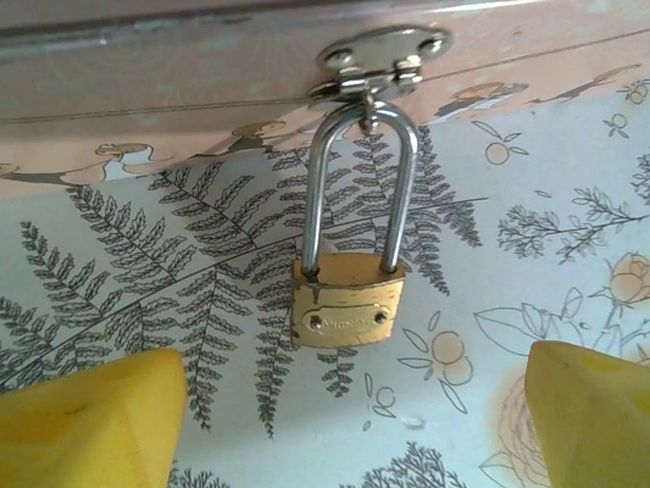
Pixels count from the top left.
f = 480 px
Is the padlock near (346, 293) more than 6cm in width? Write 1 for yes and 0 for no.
0

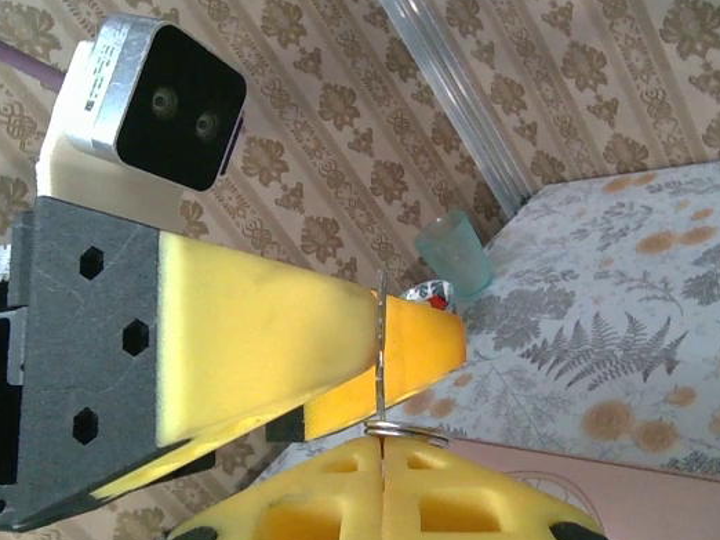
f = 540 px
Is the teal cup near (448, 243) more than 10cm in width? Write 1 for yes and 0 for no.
0

